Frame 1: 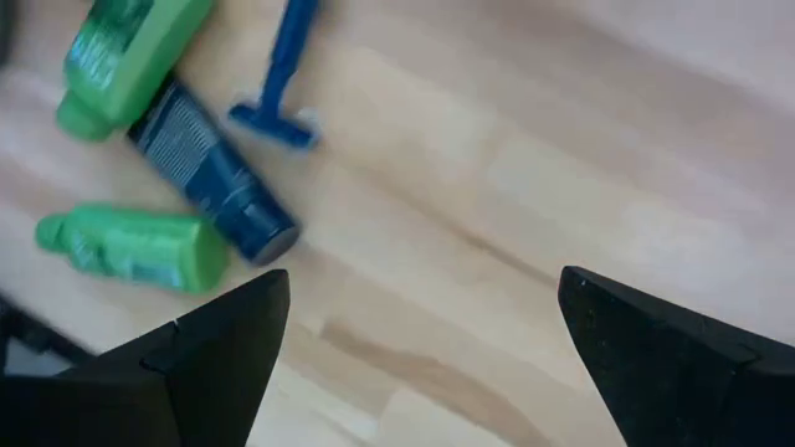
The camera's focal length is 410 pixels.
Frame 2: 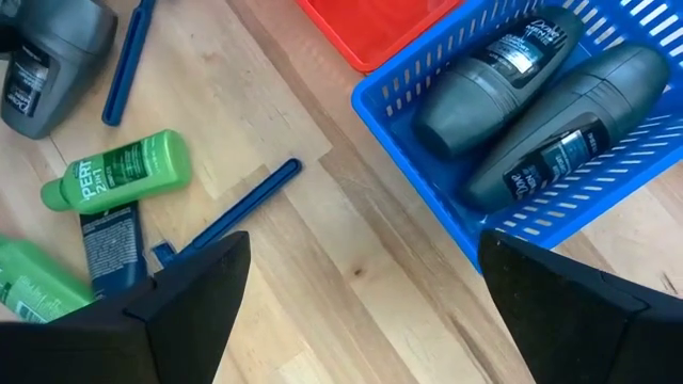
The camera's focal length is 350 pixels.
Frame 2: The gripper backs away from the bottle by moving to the right.
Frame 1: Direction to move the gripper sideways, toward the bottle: left.
